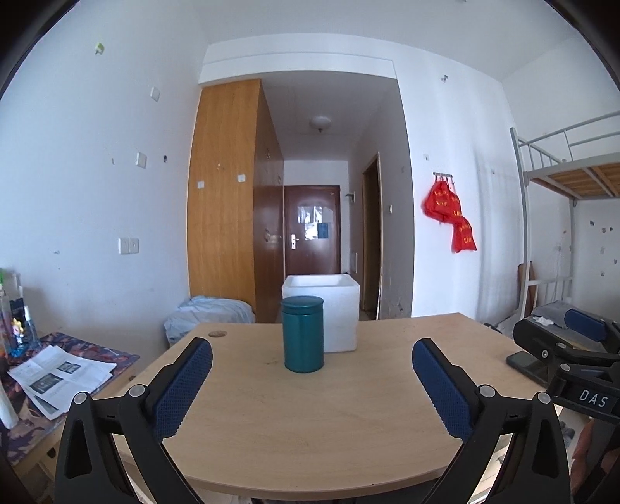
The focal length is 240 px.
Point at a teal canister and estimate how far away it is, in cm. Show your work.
Position in the image: (302, 312)
Opposite edges: (283, 334), (323, 334)
Size in pixels = 323 - 283 = 40 px
True size ≈ 7.8 cm
Distance = focal length · true size / size in pixels = 240 · 7.8 / 40 = 46.8 cm
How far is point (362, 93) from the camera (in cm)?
191.1
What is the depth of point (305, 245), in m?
4.32
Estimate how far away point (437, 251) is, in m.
1.75
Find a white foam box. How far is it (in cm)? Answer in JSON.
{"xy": [339, 291], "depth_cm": 51.9}
